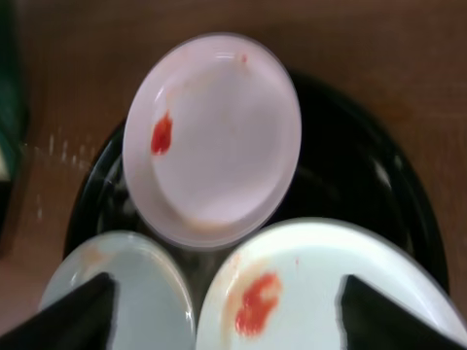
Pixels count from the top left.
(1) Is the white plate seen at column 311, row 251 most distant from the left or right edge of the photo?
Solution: Left
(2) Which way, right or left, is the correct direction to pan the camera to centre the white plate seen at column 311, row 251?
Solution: Right
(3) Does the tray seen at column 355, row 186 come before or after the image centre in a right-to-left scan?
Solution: Before
